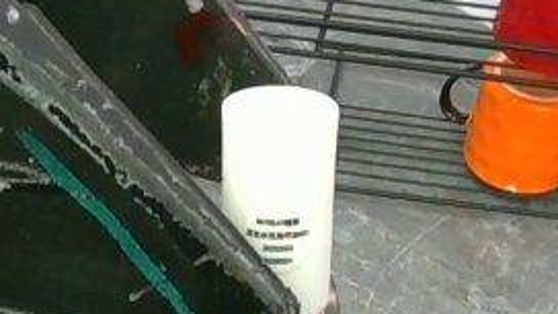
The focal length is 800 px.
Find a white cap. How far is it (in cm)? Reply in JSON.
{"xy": [280, 128], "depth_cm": 10.2}
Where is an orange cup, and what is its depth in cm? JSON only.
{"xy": [526, 128], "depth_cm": 59.9}
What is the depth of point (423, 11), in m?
0.808
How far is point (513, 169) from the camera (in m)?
0.629
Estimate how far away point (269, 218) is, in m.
0.107
